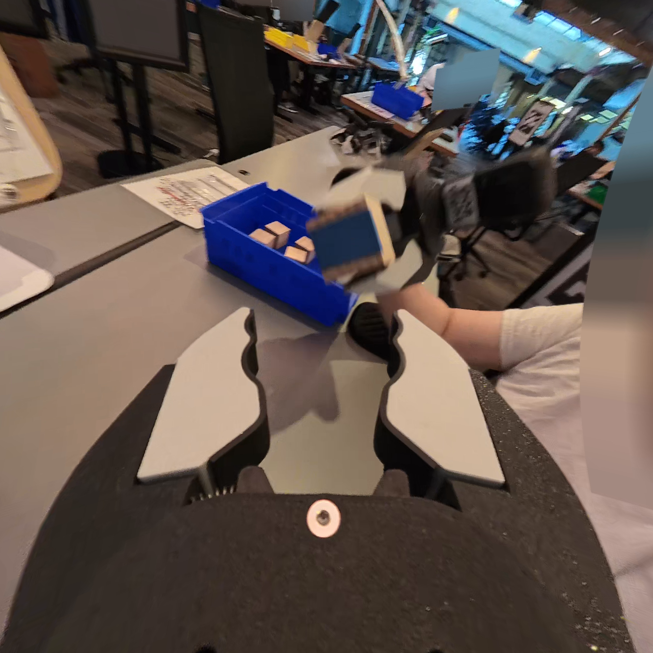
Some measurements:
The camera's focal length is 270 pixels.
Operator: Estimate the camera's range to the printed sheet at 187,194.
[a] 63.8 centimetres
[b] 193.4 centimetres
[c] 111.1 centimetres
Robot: a
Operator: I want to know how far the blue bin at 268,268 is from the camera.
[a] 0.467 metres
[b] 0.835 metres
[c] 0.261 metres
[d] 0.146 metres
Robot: a
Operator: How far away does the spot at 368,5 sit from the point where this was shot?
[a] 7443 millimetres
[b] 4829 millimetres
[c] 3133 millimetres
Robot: b
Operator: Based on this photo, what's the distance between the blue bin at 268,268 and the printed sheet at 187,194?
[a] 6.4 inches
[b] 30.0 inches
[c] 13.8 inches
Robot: c
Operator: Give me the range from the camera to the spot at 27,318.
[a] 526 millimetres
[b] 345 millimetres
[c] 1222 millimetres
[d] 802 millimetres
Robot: b
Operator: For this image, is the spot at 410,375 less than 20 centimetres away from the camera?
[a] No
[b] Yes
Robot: b
